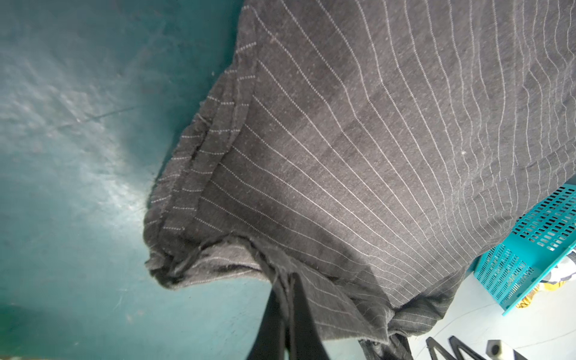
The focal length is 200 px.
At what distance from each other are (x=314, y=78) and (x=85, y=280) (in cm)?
14.9

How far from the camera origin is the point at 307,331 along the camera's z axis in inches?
2.58

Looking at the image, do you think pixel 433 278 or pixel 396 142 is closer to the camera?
pixel 396 142

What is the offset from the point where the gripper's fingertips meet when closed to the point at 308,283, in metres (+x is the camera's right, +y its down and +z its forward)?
(0.016, 0.016, 0.040)

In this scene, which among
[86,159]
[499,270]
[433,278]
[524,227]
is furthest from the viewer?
[499,270]

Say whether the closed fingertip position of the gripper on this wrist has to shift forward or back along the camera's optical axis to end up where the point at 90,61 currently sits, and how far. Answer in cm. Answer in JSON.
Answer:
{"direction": "back", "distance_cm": 2.4}

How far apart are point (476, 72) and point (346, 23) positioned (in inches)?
4.34

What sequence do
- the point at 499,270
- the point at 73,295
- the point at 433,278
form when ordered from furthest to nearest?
1. the point at 499,270
2. the point at 433,278
3. the point at 73,295

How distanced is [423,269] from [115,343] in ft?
1.118

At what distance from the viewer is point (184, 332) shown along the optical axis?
0.510 ft

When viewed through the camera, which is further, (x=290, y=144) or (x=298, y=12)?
(x=290, y=144)

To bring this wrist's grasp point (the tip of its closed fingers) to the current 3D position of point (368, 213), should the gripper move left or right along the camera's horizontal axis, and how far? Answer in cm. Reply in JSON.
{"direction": "right", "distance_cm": 6.7}

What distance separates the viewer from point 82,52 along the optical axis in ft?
0.223

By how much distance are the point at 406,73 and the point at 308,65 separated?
63 mm

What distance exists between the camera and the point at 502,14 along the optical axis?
0.123m

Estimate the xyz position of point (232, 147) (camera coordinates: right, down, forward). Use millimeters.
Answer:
(-25, -13, 93)

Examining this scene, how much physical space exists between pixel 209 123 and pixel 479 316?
2.959 ft

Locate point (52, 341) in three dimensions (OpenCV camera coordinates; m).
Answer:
(-0.128, 0.085, 0.111)

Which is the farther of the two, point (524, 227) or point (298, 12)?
point (524, 227)

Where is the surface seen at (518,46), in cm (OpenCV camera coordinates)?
(15.5, -8.0, 13.3)

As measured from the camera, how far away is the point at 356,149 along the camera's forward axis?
124 mm

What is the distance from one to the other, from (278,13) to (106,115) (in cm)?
7.7

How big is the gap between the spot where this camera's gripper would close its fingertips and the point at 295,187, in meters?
0.051

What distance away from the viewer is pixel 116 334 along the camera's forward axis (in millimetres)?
128

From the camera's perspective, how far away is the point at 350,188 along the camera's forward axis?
0.456 ft

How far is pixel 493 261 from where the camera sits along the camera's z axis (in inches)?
20.40

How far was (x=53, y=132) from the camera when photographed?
0.073 m
